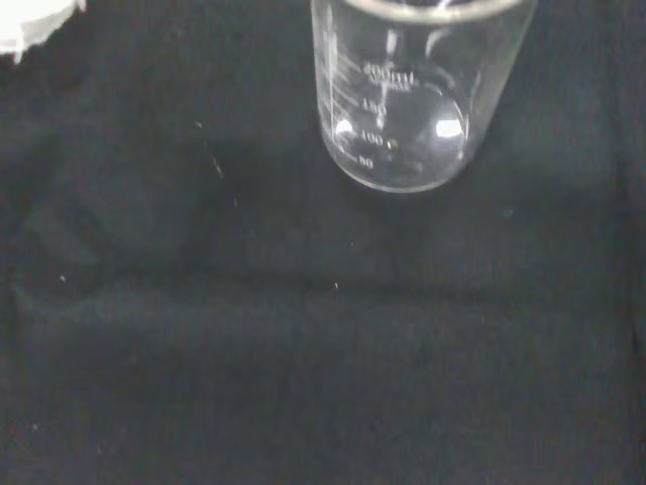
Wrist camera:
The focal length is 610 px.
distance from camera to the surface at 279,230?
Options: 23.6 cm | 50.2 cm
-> 23.6 cm
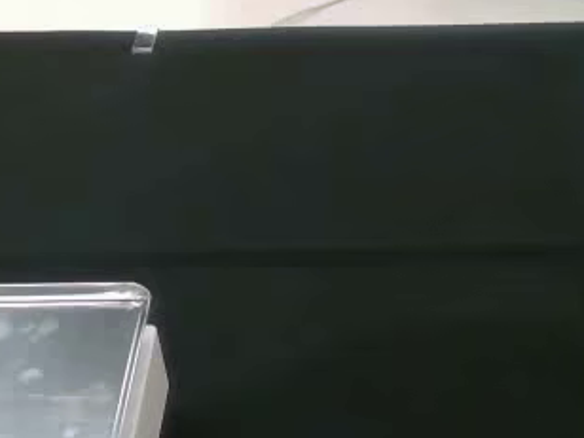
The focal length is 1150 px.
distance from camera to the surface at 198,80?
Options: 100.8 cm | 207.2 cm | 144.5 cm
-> 100.8 cm
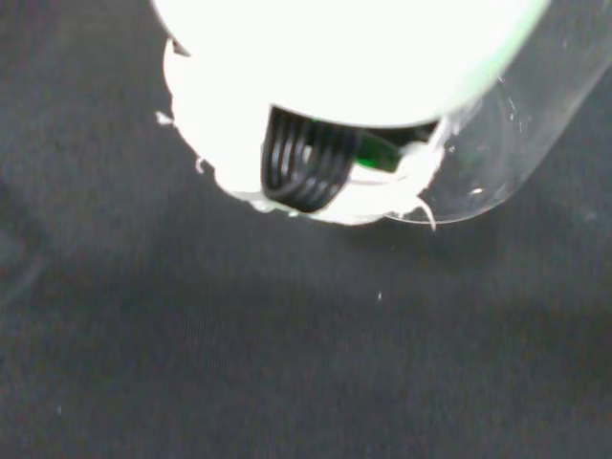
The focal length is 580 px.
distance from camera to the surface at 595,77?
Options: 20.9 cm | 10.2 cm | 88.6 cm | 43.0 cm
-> 20.9 cm
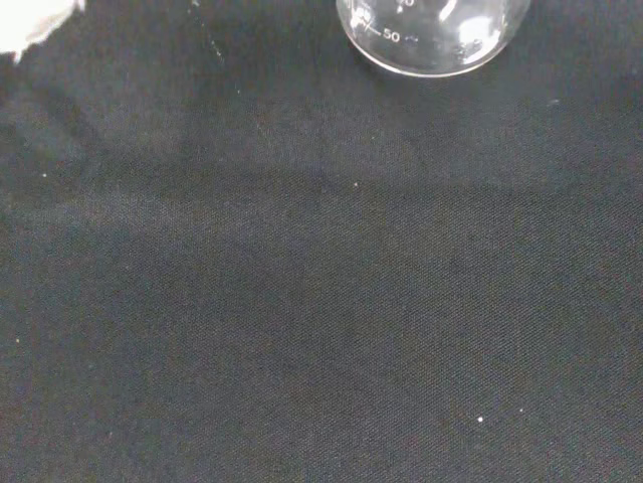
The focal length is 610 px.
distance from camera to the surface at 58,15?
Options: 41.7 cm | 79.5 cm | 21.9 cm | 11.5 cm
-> 21.9 cm
